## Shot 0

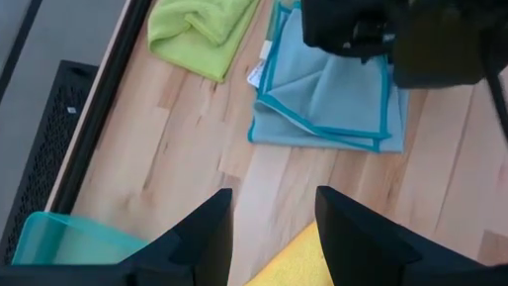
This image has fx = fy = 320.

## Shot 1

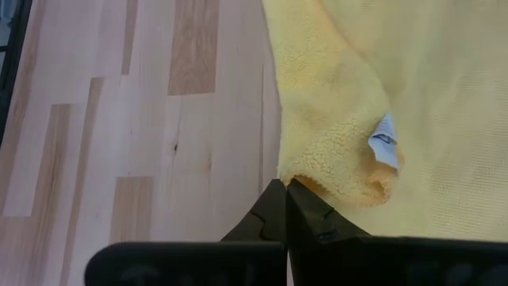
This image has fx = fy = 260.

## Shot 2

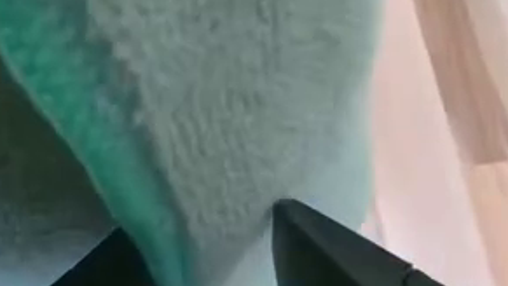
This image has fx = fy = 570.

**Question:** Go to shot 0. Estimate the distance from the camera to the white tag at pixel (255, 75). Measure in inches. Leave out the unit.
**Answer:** 16.1

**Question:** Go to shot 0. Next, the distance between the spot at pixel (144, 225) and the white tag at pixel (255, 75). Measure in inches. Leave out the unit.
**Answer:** 9.6

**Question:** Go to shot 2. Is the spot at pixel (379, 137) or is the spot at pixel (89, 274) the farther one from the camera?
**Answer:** spot at pixel (379, 137)

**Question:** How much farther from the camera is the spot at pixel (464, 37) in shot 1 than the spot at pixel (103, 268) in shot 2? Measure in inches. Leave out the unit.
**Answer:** 4.4

